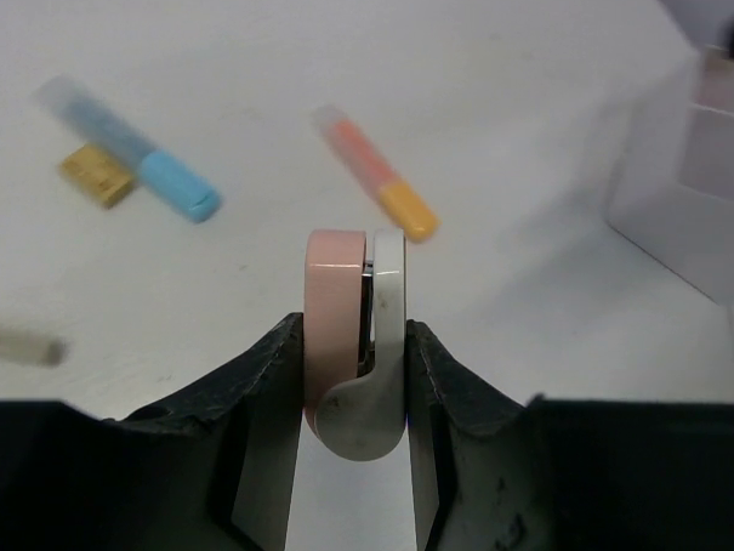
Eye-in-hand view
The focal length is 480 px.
Can you tell me whether point column 580, row 78 or point column 424, row 259 is closer to the camera?
A. point column 580, row 78
B. point column 424, row 259
Answer:
B.
Can you tell me whether point column 684, row 287 or point column 226, row 405 is closer to the camera?
A. point column 226, row 405
B. point column 684, row 287
Answer:
A.
Can you tell me whether point column 142, row 199 or point column 665, row 339 is closer to the camera?
A. point column 665, row 339
B. point column 142, row 199
Answer:
B.
Quick one: depth of point column 419, row 119?
A. 0.38 m
B. 0.82 m
Answer:
A.
